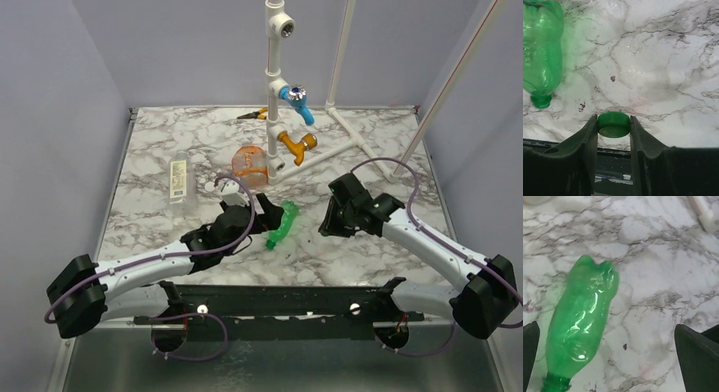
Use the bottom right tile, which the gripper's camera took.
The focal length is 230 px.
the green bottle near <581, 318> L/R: left
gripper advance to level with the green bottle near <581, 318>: 2.4in
